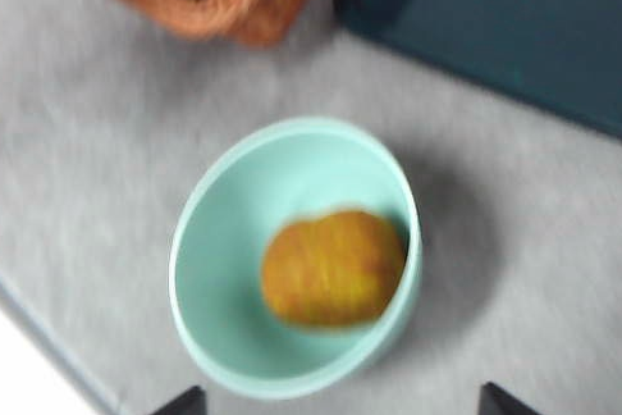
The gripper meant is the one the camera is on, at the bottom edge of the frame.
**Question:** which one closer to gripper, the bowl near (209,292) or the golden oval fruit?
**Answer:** The golden oval fruit

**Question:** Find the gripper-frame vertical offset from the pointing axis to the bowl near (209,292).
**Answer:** 4.2 cm down

